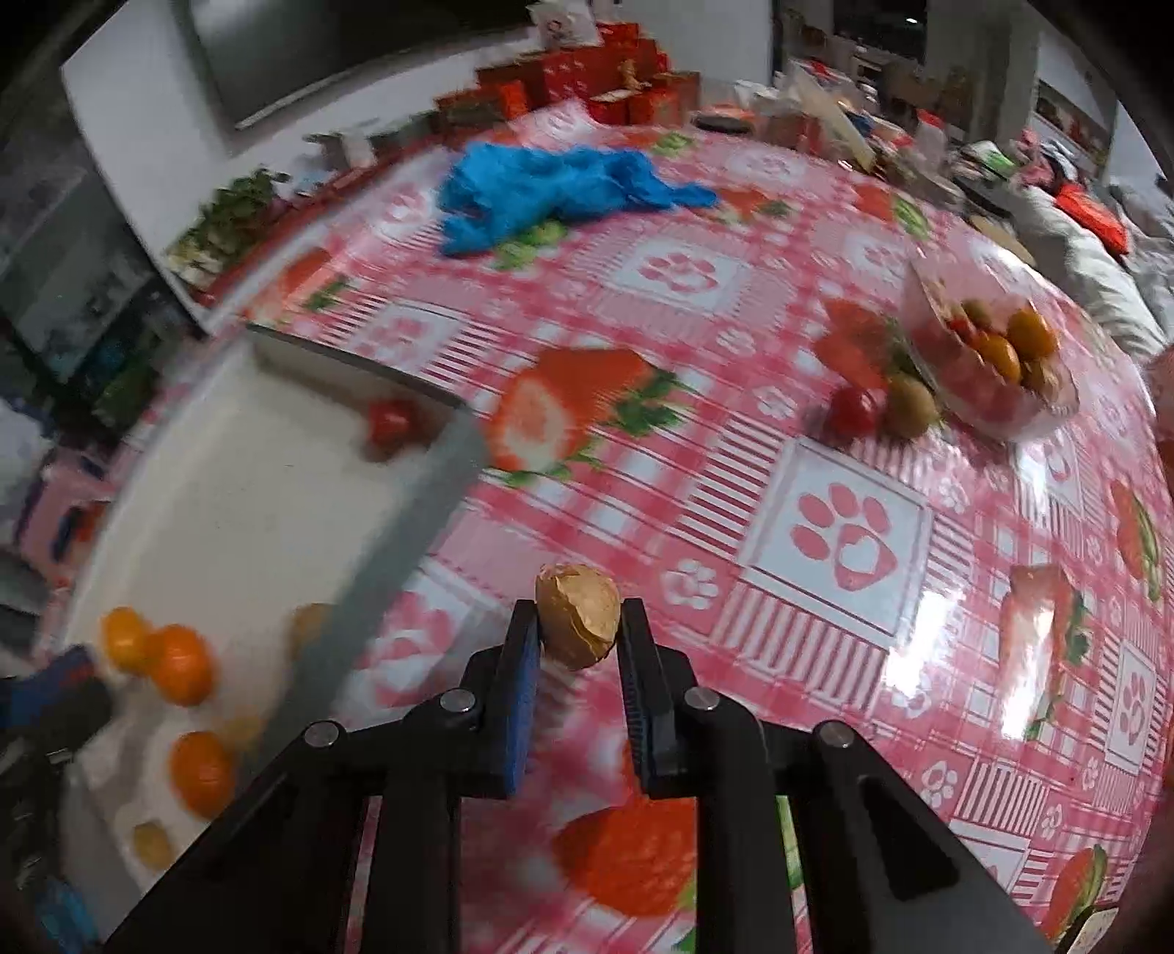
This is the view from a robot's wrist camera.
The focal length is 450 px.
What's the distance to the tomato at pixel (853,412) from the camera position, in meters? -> Estimated at 0.160 m.
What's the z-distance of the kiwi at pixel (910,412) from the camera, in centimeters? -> 15.4 cm or so.
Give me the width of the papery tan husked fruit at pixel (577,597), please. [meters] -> I'd estimate 0.020 m.
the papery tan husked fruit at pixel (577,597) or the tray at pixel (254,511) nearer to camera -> Pretty sure it's the papery tan husked fruit.
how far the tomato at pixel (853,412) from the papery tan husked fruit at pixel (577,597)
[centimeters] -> I get 14.1 cm.
